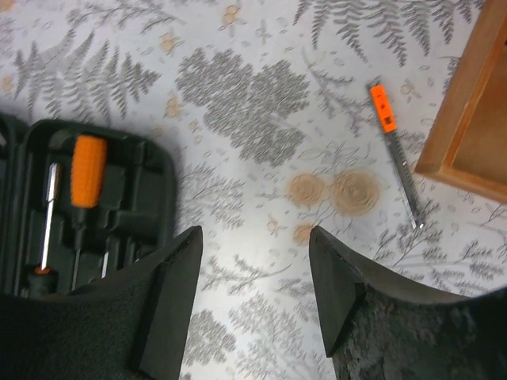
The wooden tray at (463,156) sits 19cm from the gripper's fingertips.
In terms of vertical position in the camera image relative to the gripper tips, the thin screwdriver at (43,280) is further down.
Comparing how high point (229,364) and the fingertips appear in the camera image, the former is lower.
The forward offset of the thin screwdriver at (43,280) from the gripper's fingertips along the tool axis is 4cm.
